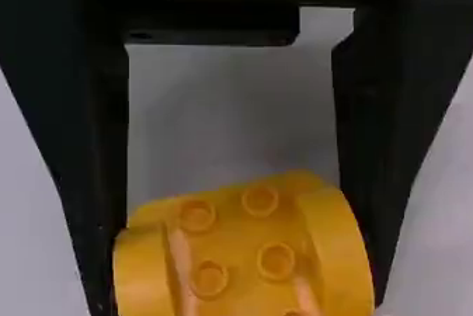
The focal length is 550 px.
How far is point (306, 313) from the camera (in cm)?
12.1
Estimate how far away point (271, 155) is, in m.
0.175
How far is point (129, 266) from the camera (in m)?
0.118
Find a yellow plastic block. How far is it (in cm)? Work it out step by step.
Position in the image: (263, 254)
Opposite edges: (115, 287), (363, 244)
Apparent span = sqrt((363 - 115)**2 + (287 - 244)**2) = 252 px
True span ~ 5.4 cm
Distance from the camera = focal length * true span / apparent span = 550 * 5.4 / 252 = 11.8 cm
